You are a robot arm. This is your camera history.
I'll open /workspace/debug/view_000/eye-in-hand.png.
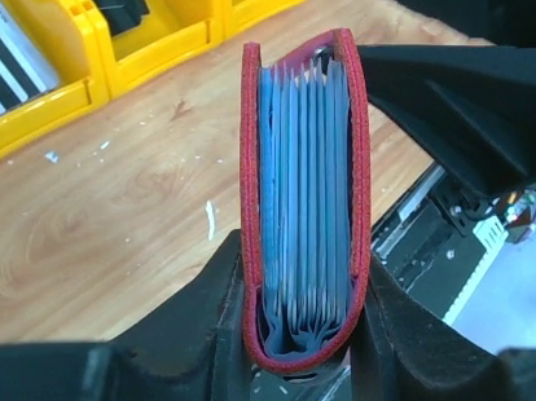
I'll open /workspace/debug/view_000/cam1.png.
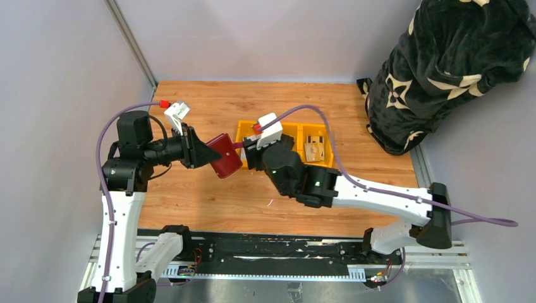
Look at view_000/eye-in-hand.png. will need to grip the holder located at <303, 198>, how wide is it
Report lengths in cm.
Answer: Something like 2.5 cm.
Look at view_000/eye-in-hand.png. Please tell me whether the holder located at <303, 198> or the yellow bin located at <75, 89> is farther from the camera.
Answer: The yellow bin is the farther one.
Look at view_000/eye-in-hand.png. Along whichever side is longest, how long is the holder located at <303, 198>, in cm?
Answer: Probably 6.9 cm.
